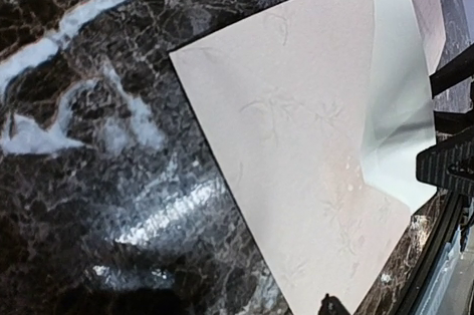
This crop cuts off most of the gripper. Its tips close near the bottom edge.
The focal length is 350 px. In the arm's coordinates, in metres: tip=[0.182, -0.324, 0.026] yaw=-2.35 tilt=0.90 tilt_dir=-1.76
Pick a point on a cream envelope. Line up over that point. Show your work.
Cream envelope: at (282, 87)
Spot straight below the gripper: (221, 297)
Error right in the picture: about 0.030 m
Error up in the picture: about 0.071 m
Picture right, in the arm's axes = (cos(yaw), sin(yaw)) = (cos(-2.35), sin(-2.35)) = (-0.703, -0.711)
Picture up, in the arm's axes = (-sin(yaw), cos(yaw)) = (0.711, -0.703)
Move = error right * picture right + error up * picture up = 0.030 * (-0.703, -0.711) + 0.071 * (0.711, -0.703) = (0.029, -0.071) m
Goal = tip + move = (0.182, -0.324) + (0.029, -0.071) = (0.211, -0.395) m
Length of the move = sqrt(0.029^2 + (-0.071)^2) = 0.077 m
Lined up to begin with (within 0.02 m)? 0.077 >= 0.02, so no
